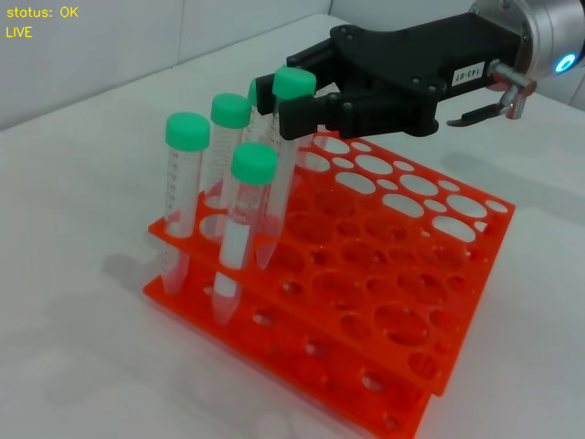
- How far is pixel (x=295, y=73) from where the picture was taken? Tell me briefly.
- I'd estimate 0.282 meters.
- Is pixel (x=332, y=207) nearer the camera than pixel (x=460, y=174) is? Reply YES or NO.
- YES
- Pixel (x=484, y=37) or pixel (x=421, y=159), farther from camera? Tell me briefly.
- Pixel (x=421, y=159) is the farther one.
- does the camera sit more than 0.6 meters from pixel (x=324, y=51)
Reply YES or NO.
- NO
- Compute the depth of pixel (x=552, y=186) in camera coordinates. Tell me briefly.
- 0.567 meters, roughly.
